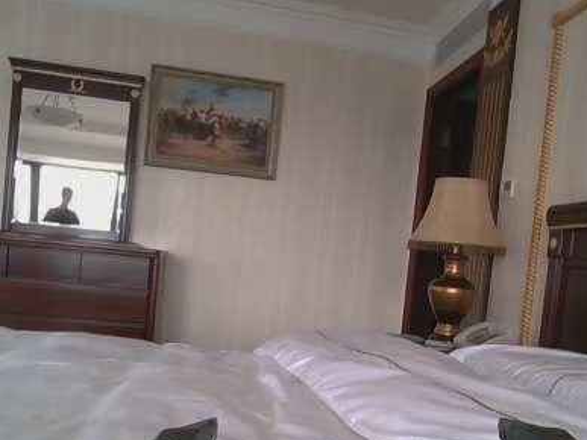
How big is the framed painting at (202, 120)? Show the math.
Actual span ≈ 77.7 cm
Edge pixels: (149, 114), (277, 129)
Span in the image = √((277 - 149)² + (129 - 114)²) = 129 px
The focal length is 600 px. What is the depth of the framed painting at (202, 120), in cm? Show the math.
Distance = focal length · actual span / span in the image = 600 · 77.7 / 129 = 361.4 cm
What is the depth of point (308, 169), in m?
3.799
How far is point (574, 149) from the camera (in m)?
2.228
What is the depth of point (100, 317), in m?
3.140
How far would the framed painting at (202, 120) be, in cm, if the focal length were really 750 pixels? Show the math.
Distance = focal length · actual span / span in the image = 750 · 77.7 / 129 = 451.7 cm
